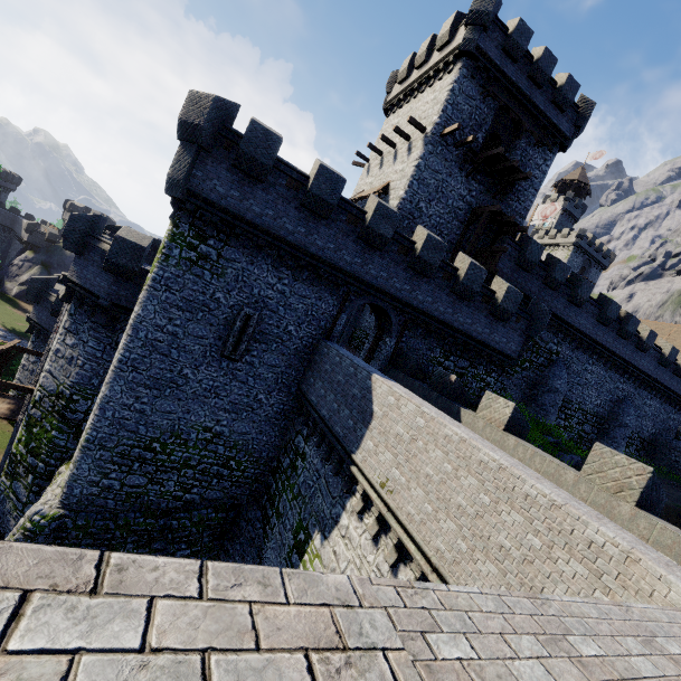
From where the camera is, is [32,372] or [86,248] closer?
[86,248]

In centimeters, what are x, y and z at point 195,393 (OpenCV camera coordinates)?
(-646, 233, 1583)

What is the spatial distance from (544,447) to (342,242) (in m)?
15.9

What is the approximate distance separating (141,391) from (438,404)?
12.4 metres

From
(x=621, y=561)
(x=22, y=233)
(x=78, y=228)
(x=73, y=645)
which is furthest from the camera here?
(x=22, y=233)

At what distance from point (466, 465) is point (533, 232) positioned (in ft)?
264

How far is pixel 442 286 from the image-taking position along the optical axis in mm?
18768

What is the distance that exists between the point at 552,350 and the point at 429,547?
2490 centimetres

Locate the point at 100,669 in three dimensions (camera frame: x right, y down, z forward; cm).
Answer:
(-69, 95, 102)

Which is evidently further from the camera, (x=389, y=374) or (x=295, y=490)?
(x=389, y=374)

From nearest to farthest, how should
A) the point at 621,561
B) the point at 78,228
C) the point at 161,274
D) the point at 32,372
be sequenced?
the point at 621,561, the point at 161,274, the point at 78,228, the point at 32,372

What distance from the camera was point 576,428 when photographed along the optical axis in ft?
101

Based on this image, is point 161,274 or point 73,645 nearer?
point 73,645

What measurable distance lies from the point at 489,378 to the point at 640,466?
13.7 metres

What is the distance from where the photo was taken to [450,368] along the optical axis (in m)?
20.8

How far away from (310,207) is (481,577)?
44.9ft

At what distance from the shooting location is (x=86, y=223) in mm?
17638

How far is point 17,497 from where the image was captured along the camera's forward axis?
18549mm

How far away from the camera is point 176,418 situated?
15778 millimetres

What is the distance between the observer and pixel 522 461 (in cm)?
1075

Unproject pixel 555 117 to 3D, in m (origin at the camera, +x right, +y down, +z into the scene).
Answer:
(14.64, -15.19, 24.57)

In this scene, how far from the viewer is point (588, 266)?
68.7 meters

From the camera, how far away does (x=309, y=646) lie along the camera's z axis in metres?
1.38
